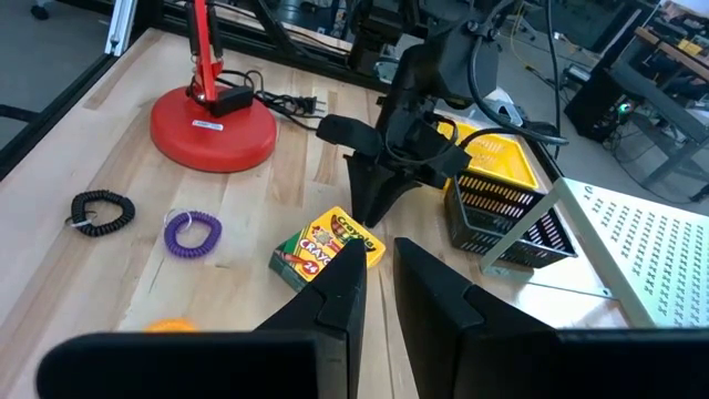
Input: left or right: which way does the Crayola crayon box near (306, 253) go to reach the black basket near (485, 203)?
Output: right
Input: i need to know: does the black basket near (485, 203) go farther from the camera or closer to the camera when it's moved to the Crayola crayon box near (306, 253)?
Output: closer
